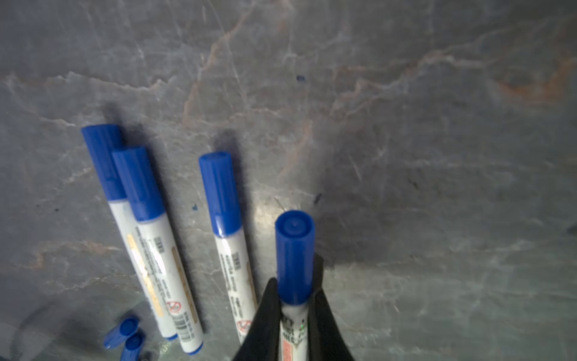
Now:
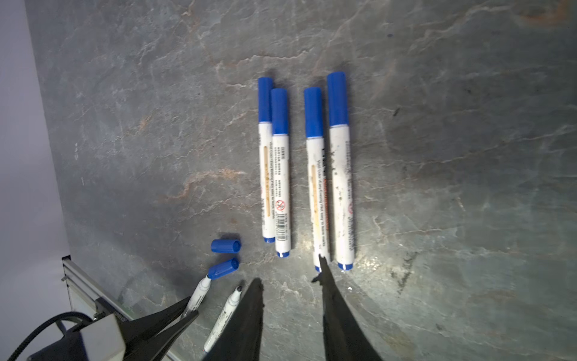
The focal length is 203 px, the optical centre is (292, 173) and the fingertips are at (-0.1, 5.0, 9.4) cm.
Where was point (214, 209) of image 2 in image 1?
[92, 286]
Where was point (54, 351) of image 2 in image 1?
out of view
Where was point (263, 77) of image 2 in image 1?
[99, 123]
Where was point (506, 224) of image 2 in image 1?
[441, 329]
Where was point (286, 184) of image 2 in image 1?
[176, 279]
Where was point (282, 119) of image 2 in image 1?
[145, 198]
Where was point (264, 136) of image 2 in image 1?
[122, 220]
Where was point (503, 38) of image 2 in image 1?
[469, 114]
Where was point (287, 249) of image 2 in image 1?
[196, 346]
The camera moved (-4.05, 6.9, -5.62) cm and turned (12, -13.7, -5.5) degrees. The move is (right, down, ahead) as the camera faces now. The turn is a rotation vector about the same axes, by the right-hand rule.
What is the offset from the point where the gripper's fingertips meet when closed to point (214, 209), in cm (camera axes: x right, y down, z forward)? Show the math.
Match in image 1: (92, 286)
Lens distortion: small
Corrected for the turn = (92, 286) rotated by (-12, 13.7, 5.5) degrees = (143, 302)
Disparity in y = 302 - 209 = 93 px
Pixels from centre = 302 - 173 = 129 px
Depth = (focal length * move down - pixels from centre * move ahead) / disparity = (203 * 6.9 - 129 * (-5.62)) / 93 = (1400.7 - (-724.98)) / 93 = 2125.68 / 93 = 22.9 cm
Right of the camera ≈ -8.7 cm
Down from the camera ≈ 3.7 cm
Offset = (right, down, depth) - fingertips = (-8.7, 3.7, 22.9) - (-0.1, 5.0, 9.4) = (-8.6, -1.3, 13.5) cm
Between the fingers? no
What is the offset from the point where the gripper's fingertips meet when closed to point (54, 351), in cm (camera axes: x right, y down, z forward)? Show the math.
Match in image 1: out of view, so can't triangulate
Estimated depth ≈ 13.9 cm
Right of the camera ≈ -16.3 cm
Down from the camera ≈ 11.4 cm
Offset = (right, down, depth) - fingertips = (-16.3, 11.4, 13.9) - (-0.1, 5.0, 9.4) = (-16.2, 6.4, 4.5) cm
Between the fingers? no
